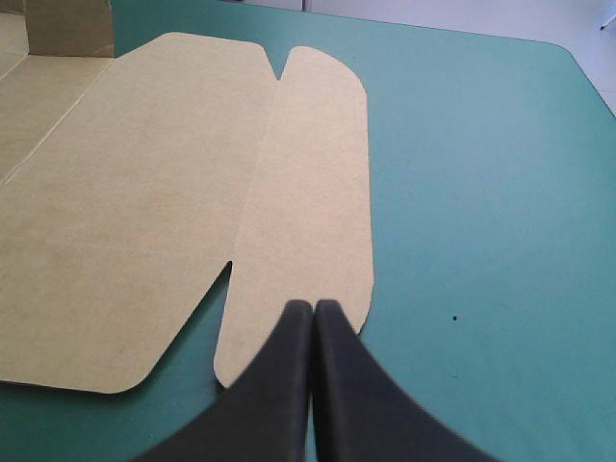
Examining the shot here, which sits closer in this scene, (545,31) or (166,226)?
(166,226)

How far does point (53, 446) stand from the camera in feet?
0.79

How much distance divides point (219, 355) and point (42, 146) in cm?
25.6

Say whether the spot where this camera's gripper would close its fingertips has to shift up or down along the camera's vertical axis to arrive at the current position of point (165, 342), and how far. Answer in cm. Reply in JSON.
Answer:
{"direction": "down", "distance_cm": 4.8}

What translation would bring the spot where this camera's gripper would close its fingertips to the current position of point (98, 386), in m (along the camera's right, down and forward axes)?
(-0.115, 0.065, 0.141)

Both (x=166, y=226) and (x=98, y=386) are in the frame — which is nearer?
(x=98, y=386)

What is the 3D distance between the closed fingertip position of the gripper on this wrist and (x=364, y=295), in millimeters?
214

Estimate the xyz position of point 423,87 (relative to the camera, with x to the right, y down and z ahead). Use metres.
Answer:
(0.140, -0.146, 0.573)

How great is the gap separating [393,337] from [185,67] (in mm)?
394

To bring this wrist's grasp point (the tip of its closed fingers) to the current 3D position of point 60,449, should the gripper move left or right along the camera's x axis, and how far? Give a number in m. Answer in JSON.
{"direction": "left", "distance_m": 0.125}

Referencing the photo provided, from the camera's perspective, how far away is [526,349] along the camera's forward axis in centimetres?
31.3

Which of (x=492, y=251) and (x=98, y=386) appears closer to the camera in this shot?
(x=98, y=386)

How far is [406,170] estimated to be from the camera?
445 millimetres

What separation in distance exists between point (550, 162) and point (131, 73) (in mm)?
446

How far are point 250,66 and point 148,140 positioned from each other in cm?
18.5

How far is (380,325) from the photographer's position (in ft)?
1.03

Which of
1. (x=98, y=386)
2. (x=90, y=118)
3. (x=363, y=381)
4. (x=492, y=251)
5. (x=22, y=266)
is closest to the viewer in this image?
(x=363, y=381)

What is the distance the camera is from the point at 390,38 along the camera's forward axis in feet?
2.20

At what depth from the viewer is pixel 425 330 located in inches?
12.41

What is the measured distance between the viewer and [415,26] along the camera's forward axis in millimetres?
710

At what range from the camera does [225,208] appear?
1.253 ft

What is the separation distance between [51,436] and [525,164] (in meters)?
0.44

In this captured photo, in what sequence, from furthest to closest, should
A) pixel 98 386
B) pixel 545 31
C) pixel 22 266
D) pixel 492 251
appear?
pixel 545 31
pixel 492 251
pixel 22 266
pixel 98 386

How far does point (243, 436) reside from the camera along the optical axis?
0.211ft

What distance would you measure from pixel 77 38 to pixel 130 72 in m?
0.06

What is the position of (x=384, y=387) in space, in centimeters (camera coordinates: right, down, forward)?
(1.3, 3.0, 8.0)

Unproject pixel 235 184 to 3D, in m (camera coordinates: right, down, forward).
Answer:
(-0.062, -0.021, 0.408)
